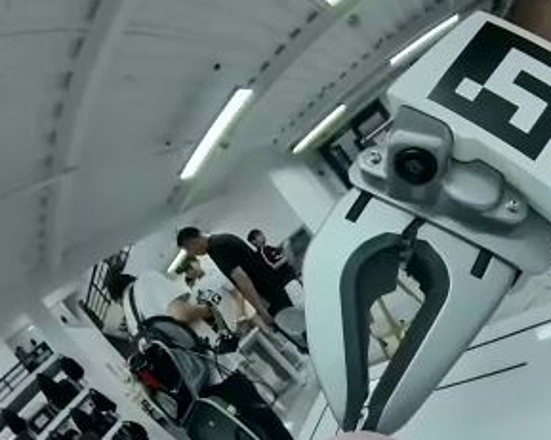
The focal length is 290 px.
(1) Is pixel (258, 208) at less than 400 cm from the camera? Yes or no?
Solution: No
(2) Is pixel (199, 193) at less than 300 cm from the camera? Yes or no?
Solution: No
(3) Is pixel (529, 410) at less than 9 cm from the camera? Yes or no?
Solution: No
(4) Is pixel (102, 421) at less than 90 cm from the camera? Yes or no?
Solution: No
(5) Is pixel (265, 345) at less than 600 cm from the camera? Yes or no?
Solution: Yes
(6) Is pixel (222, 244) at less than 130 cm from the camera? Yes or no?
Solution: No
